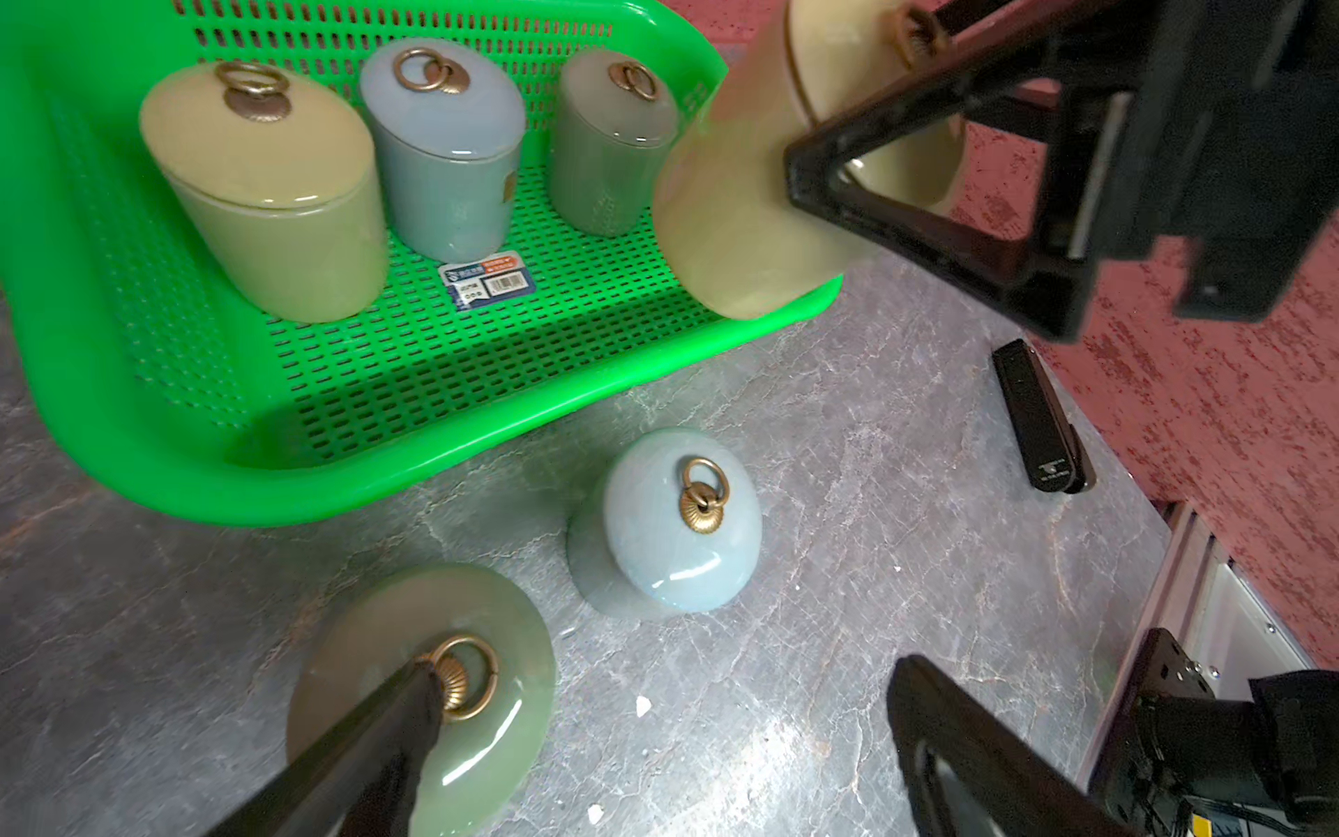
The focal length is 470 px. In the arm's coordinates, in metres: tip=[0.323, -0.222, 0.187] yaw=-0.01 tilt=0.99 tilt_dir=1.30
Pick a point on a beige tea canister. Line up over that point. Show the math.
Beige tea canister: pixel (732, 217)
Where the gripper would land: (536, 677)
Error right in the picture ≈ 0.023 m
Error up in the picture ≈ 0.128 m
Picture right, in the arm's axes = (cos(yaw), sin(yaw)) = (cos(-0.01), sin(-0.01)) = (1.000, -0.010)
Picture up, in the arm's axes = (-sin(yaw), cos(yaw)) = (0.010, 1.000)
Move = error right · picture right + error up · picture up = 0.023 · (1.000, -0.010) + 0.128 · (0.010, 1.000) = (0.024, 0.128) m
Target = tip + move = (0.323, -0.222) + (0.024, 0.128) = (0.347, -0.094) m
Distance to move = √(0.024² + 0.128²) = 0.130 m
Already lined up (within 0.02 m)? 0.130 ≥ 0.02, so no
